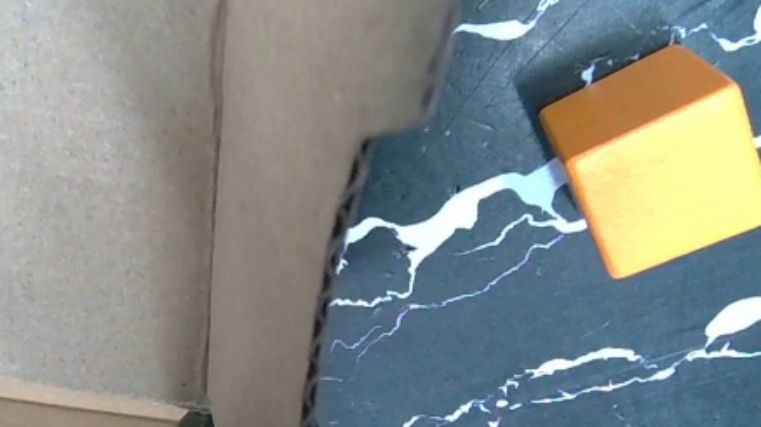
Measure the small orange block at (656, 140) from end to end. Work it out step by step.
Physical size ≈ 3.8 cm
Endpoints: (624, 68), (703, 246)
Apparent size = √((703 − 624)² + (246 − 68)²) = 195 px
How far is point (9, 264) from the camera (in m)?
0.168
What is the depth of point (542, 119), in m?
0.141
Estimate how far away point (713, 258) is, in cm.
15.7
